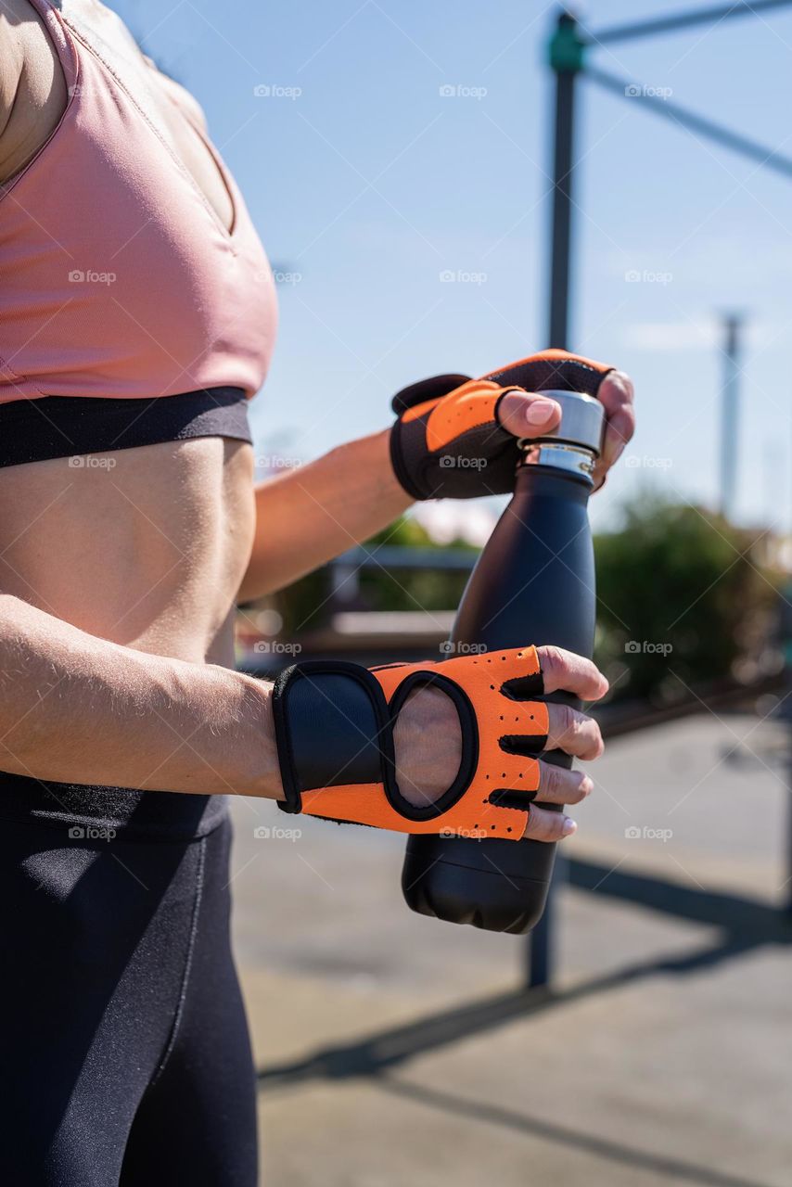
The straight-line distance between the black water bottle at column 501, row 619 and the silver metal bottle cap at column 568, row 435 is 105 millimetres.
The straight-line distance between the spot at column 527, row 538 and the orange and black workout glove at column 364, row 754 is 159 millimetres.
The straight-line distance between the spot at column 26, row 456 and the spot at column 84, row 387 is 45 millimetres.
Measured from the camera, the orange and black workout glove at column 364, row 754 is 824 millimetres away.
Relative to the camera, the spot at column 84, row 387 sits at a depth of 891 millimetres.
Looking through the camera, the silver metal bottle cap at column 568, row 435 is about 933 millimetres away.
